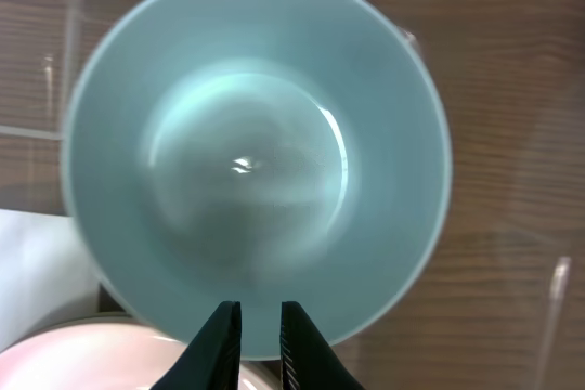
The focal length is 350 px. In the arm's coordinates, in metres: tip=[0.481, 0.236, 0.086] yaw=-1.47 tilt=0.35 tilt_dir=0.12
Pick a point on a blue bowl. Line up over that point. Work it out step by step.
Blue bowl: pixel (256, 145)
Going straight down, the gripper lands at: (256, 255)
Error right in the picture ≈ 0.000 m
Error up in the picture ≈ 0.051 m
Picture right, in the arm's axes = (cos(yaw), sin(yaw)) = (cos(-1.47), sin(-1.47)) = (0.101, -0.995)
Picture up, in the arm's axes = (-sin(yaw), cos(yaw)) = (0.995, 0.101)
Move = error right * picture right + error up * picture up = 0.000 * (0.101, -0.995) + 0.051 * (0.995, 0.101) = (0.051, 0.005) m
New position = tip + move = (0.481, 0.236) + (0.051, 0.005) = (0.532, 0.241) m
Distance to move = sqrt(0.051^2 + 0.005^2) = 0.051 m
Lined up before the move (within 0.02 m)? 0.051 >= 0.02, so no
